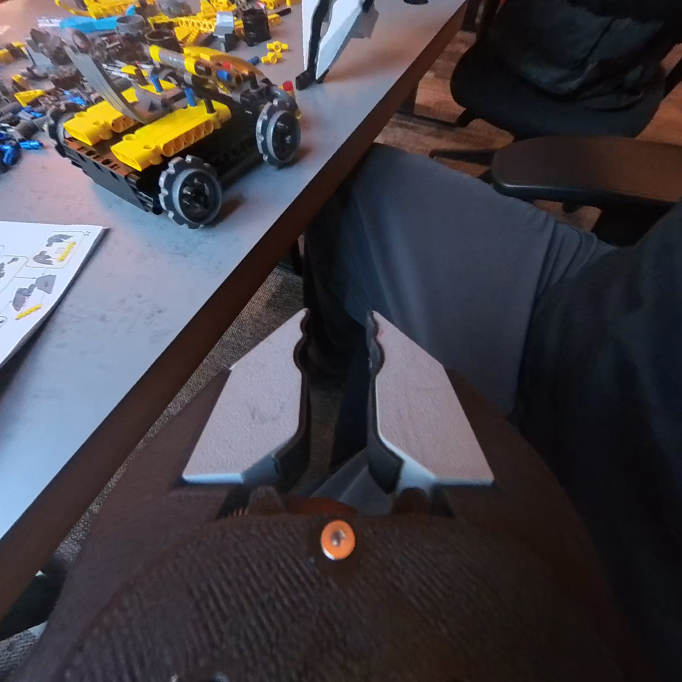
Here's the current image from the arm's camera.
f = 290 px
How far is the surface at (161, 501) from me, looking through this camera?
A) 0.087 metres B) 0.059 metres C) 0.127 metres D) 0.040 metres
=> B) 0.059 metres
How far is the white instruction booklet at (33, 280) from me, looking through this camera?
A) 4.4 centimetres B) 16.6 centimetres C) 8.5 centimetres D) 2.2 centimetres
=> B) 16.6 centimetres
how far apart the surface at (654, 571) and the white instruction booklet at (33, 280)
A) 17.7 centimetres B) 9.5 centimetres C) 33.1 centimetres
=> C) 33.1 centimetres
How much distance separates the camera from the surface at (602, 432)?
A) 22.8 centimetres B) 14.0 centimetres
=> B) 14.0 centimetres
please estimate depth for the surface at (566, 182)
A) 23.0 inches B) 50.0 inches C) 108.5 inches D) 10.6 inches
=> D) 10.6 inches
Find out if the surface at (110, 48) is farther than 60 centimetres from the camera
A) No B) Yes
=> A) No
